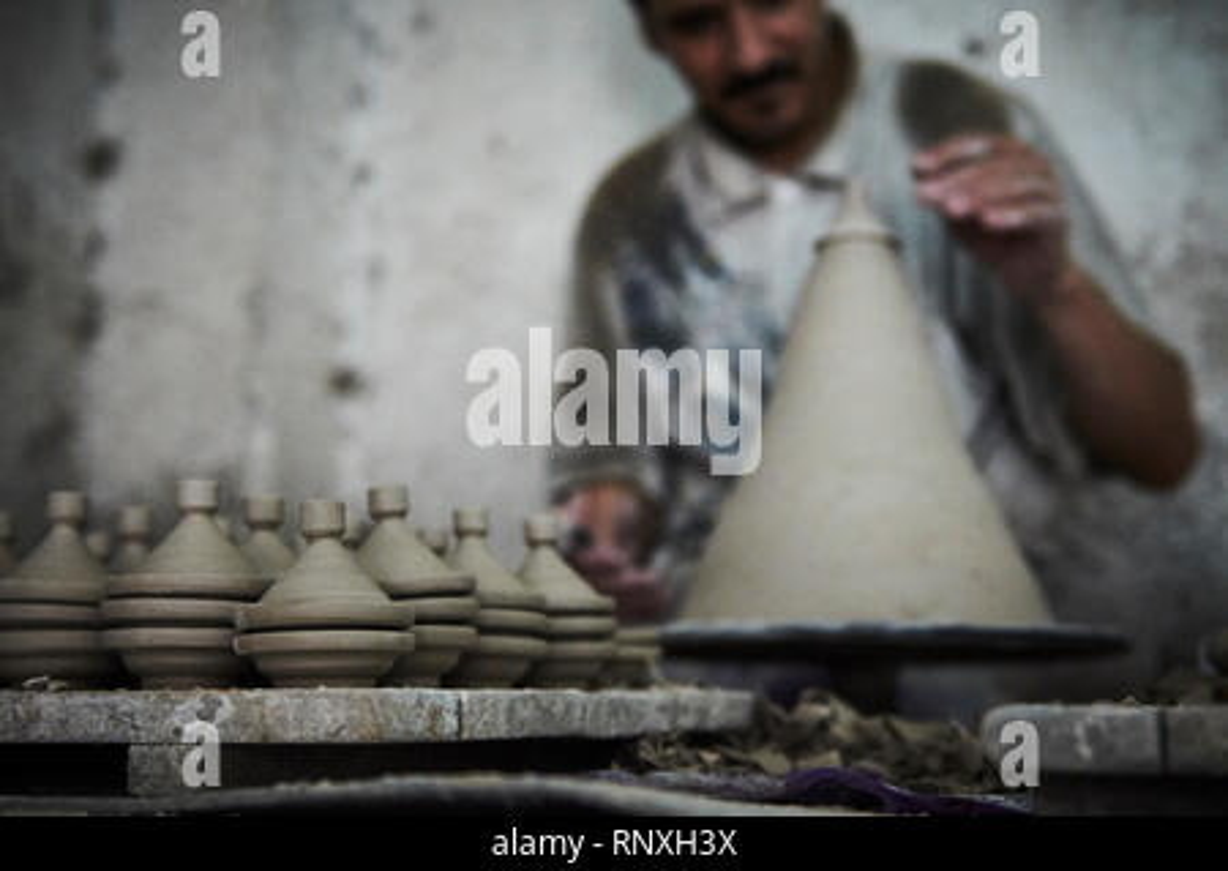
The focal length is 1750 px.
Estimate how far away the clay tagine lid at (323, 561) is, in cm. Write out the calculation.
Edge pixels: (237, 620), (410, 620)
True size ≈ 19.8 cm
Size in the image = 410 - 237 = 173 px
Depth = focal length · true size / size in the image = 1750 · 19.8 / 173 = 200.3 cm
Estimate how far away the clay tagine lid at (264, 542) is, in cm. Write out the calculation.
Edge pixels: (254, 494), (270, 581)
True size ≈ 12.2 cm
Size in the image = √((270 - 254)² + (581 - 494)²) = 88 px
Depth = focal length · true size / size in the image = 1750 · 12.2 / 88 = 242.6 cm
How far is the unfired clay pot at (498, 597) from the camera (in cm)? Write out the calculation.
Edge pixels: (483, 509), (492, 688)
True size ≈ 24.5 cm
Size in the image = √((492 - 483)² + (688 - 509)²) = 179 px
Depth = focal length · true size / size in the image = 1750 · 24.5 / 179 = 239.5 cm
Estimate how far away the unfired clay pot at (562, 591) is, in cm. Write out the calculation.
Edge pixels: (553, 516), (570, 687)
True size ≈ 25.8 cm
Size in the image = √((570 - 553)² + (687 - 516)²) = 172 px
Depth = focal length · true size / size in the image = 1750 · 25.8 / 172 = 262.5 cm
